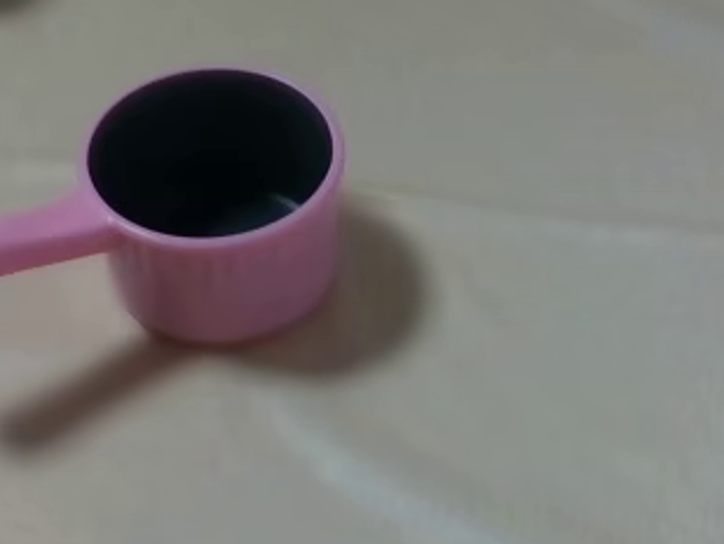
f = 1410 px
The spot at pixel 251,331 is at a depth of 47.2 centimetres.
The estimated depth of the spot at pixel 577,256 from the camera is 51.2 centimetres.
The straight-line distance between the spot at pixel 223,55 and the spot at pixel 418,17 is 8.6 centimetres.
The Euclidean distance from the spot at pixel 251,331 to the spot at pixel 577,256 measures 12.5 centimetres.
The spot at pixel 258,15 sits 60.6 centimetres from the camera.
The spot at pixel 465,467 and the spot at pixel 258,15 sit about 24.7 centimetres from each other.
In this image, the depth of the spot at pixel 418,17 is roughly 60.9 centimetres.
The camera sees the spot at pixel 465,467 at a depth of 44.7 centimetres.
